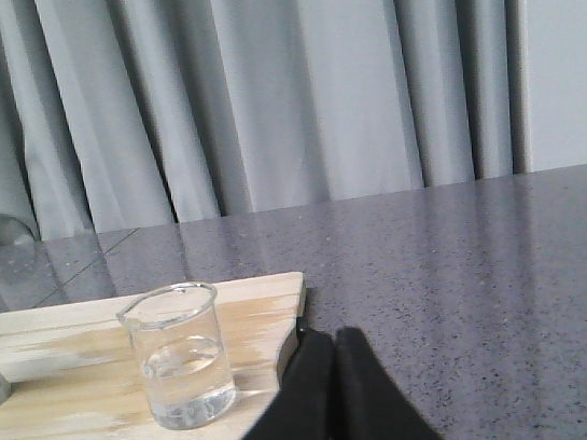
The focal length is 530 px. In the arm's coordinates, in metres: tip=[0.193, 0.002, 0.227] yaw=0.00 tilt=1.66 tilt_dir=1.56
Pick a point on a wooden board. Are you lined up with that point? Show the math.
Wooden board: at (74, 429)
Going straight down, the gripper lands: below the picture
Gap right in the picture: about -0.160 m
Gap up in the picture: about 0.138 m
Picture right, in the arm's axes = (cos(yaw), sin(yaw)) = (cos(0.00), sin(0.00)) = (1.000, 0.000)
Picture up, in the arm's axes = (-sin(yaw), cos(yaw)) = (0.000, 1.000)
Move = gap right * picture right + gap up * picture up = -0.160 * (1.000, 0.000) + 0.138 * (0.000, 1.000) = (-0.160, 0.138) m
Goal = tip + move = (0.193, 0.002) + (-0.160, 0.138) = (0.033, 0.140) m
Length of the move = sqrt((-0.160)^2 + 0.138^2) = 0.211 m
Lined up (within 0.02 m)? 0.211 >= 0.02, so no
